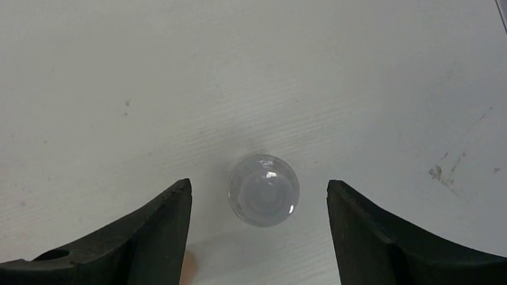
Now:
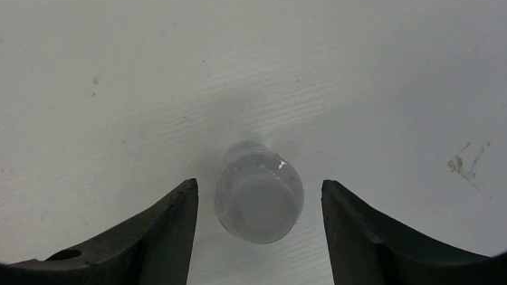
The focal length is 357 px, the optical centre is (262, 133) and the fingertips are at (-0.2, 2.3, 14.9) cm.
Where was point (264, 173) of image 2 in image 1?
[268, 170]
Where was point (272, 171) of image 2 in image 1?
[274, 170]
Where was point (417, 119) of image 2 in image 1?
[401, 133]
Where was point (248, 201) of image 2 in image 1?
[254, 192]
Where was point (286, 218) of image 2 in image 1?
[285, 204]
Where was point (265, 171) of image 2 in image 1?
[269, 170]
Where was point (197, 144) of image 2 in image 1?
[212, 155]
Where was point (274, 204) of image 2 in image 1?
[276, 194]
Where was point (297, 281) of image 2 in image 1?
[298, 276]
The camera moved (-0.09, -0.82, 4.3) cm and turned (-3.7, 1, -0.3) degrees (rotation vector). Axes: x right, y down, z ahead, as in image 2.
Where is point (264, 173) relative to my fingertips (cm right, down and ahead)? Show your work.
Same point in image 1: (268, 170)
Lens distortion: small
With the camera's turn undone = (268, 170) rotated by (3.7, -1, 0.3) degrees = (262, 147)
Shift in y = 147 - 173 = -26 px
Pixels from centre = 147 - 133 = 14 px
Depth = (focal length * move down - pixels from centre * move ahead) / shift = (357 * (-0.82) - 14 * 4.3) / (-26) = (-292.74 - 60.2) / (-26) = -352.94 / (-26) = 13.6 cm
Right of the camera = (x - centre x) * depth / focal length = (264 - 262) * 13.6 / 357 = 0.1 cm
Down from the camera = (y - centre y) * depth / focal length = (173 - 133) * 13.6 / 357 = 1.5 cm
From the fingertips = (right, down, depth) - fingertips = (0.1, 1.5, 13.6) - (-0.2, 2.3, 14.9) = (0.3, -0.8, -1.3) cm
Between the fingers? maybe
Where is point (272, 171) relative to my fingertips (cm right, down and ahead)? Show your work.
Same point in image 1: (274, 170)
Lens distortion: small
With the camera's turn undone = (274, 170) rotated by (3.7, -1, 0.3) degrees = (268, 147)
Shift in y = 147 - 171 = -24 px
Pixels from centre = 147 - 133 = 14 px
Depth = (focal length * move down - pixels from centre * move ahead) / shift = (357 * (-0.82) - 14 * 4.3) / (-24) = (-292.74 - 60.2) / (-24) = -352.94 / (-24) = 14.7 cm
Right of the camera = (x - centre x) * depth / focal length = (272 - 262) * 14.7 / 357 = 0.4 cm
Down from the camera = (y - centre y) * depth / focal length = (171 - 133) * 14.7 / 357 = 1.6 cm
From the fingertips = (right, down, depth) - fingertips = (0.4, 1.6, 14.7) - (-0.2, 2.3, 14.9) = (0.6, -0.7, -0.2) cm
Between the fingers? yes
